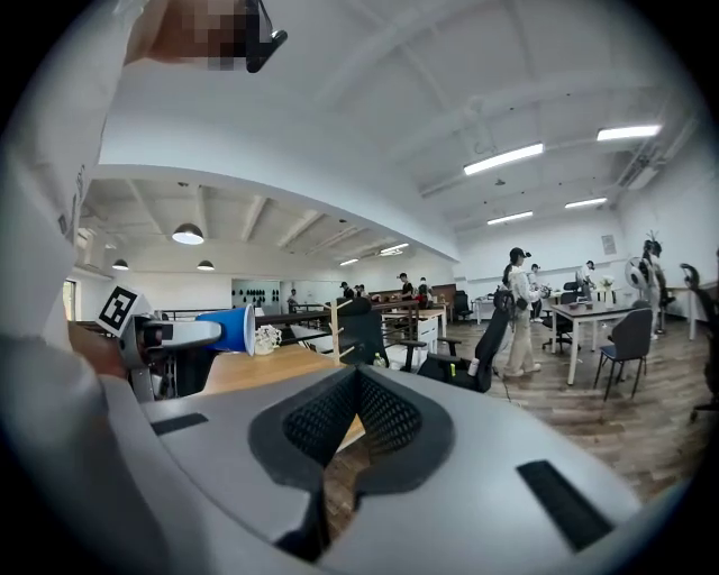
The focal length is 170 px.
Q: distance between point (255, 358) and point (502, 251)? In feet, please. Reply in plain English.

The Euclidean distance from point (255, 358) to point (502, 251) measures 19.9 feet.

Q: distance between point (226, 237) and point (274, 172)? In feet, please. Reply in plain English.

The Euclidean distance from point (226, 237) to point (274, 172) measures 17.8 feet.

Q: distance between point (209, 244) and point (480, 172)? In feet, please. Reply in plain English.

The Euclidean distance from point (209, 244) to point (480, 172) measures 26.0 feet.

